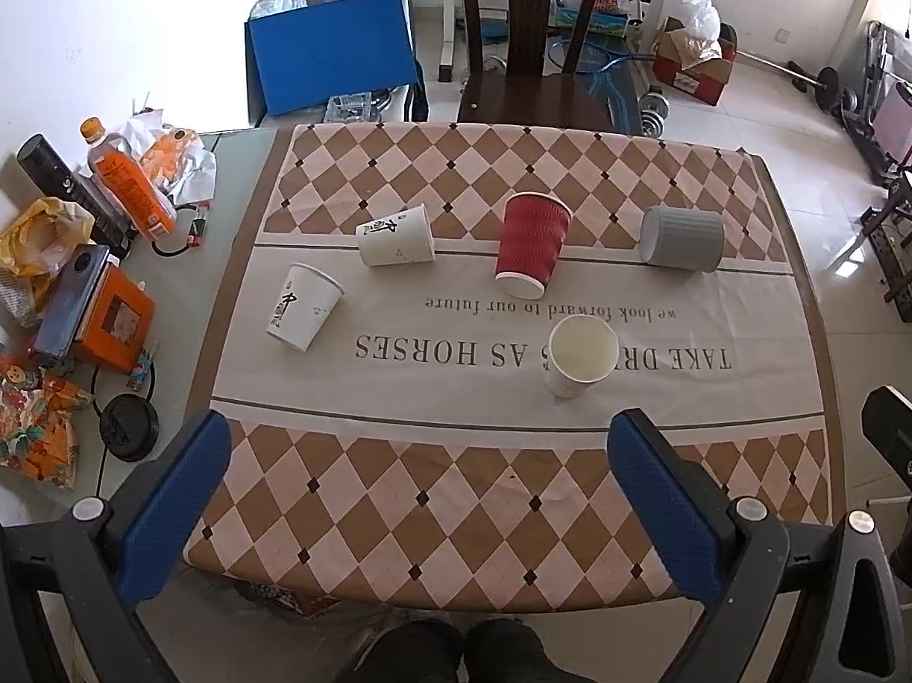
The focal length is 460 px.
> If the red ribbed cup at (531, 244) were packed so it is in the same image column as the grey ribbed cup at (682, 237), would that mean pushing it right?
yes
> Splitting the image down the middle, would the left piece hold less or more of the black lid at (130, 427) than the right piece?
more
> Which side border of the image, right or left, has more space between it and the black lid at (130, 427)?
right
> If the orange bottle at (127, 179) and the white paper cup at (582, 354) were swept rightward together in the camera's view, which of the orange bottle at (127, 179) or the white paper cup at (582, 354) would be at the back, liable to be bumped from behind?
the orange bottle
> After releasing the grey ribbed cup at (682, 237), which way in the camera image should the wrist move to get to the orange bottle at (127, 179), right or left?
left
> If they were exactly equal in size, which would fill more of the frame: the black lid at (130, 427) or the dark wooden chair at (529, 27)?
the black lid
